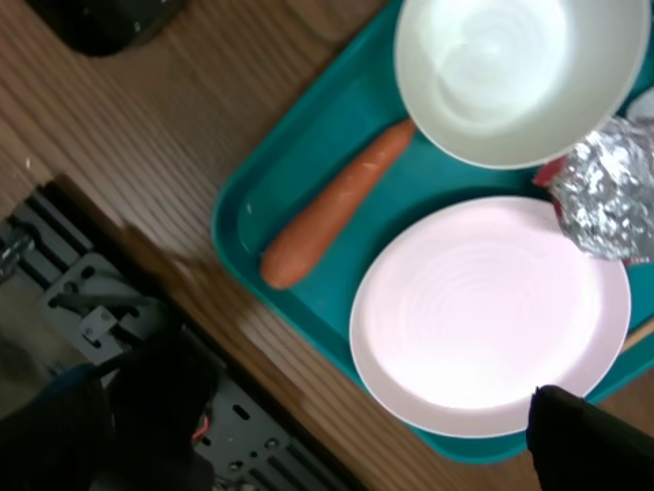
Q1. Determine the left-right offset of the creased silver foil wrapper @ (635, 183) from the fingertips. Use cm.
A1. right 16.9

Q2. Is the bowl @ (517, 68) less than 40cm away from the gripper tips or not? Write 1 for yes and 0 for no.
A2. 1

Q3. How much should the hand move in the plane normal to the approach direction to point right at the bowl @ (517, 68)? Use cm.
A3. right 11.5, then up 5.2

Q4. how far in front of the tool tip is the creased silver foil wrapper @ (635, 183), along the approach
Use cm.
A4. 15.5

